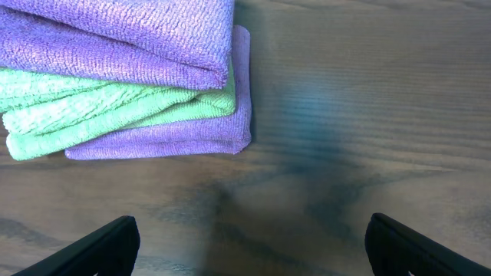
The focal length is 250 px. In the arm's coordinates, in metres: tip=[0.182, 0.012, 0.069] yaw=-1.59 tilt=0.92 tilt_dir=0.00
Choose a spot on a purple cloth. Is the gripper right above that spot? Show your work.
Purple cloth: pixel (217, 135)
Spot straight below the gripper: (248, 242)
Error right in the picture ≈ -0.022 m
Error up in the picture ≈ 0.068 m
Picture right, in the arm's axes = (cos(yaw), sin(yaw)) = (cos(-1.59), sin(-1.59)) = (-0.019, -1.000)
Picture up, in the arm's axes = (-sin(yaw), cos(yaw)) = (1.000, -0.019)
Move = error right × picture right + error up × picture up = -0.022 × (-0.019, -1.000) + 0.068 × (1.000, -0.019) = (0.068, 0.021) m
New position = tip + move = (0.182, 0.012) + (0.068, 0.021) = (0.250, 0.033) m
Length of the move = √(0.068² + 0.021²) = 0.071 m
Lined up (within 0.02 m)? 0.071 ≥ 0.02, so no
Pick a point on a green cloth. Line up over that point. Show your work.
Green cloth: pixel (65, 110)
Spot straight below the gripper: (248, 242)
Error right in the picture ≈ -0.111 m
Error up in the picture ≈ 0.069 m
Picture right, in the arm's axes = (cos(yaw), sin(yaw)) = (cos(-1.59), sin(-1.59)) = (-0.019, -1.000)
Picture up, in the arm's axes = (-sin(yaw), cos(yaw)) = (1.000, -0.019)
Move = error right × picture right + error up × picture up = -0.111 × (-0.019, -1.000) + 0.069 × (1.000, -0.019) = (0.071, 0.110) m
New position = tip + move = (0.182, 0.012) + (0.071, 0.110) = (0.253, 0.122) m
Length of the move = √(0.071² + 0.110²) = 0.131 m
Already lined up (within 0.02 m)? 0.131 ≥ 0.02, so no
